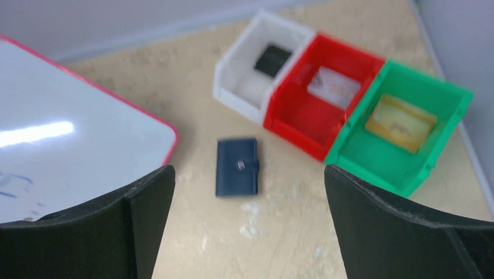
The white bin near (244, 87) from the wallet near (237, 163), distance? I need it in inches. Just the number. Answer: 6.4
I need the width of the wallet near (237, 163). I need it in inches. Just the number. Answer: 3.0
I'd like the distance from the camera to the white bin near (244, 87). I need it in inches. Just the number. Answer: 20.1
Actual length of the white bin near (244, 87), please. I need it in inches. Just the number. Answer: 7.3
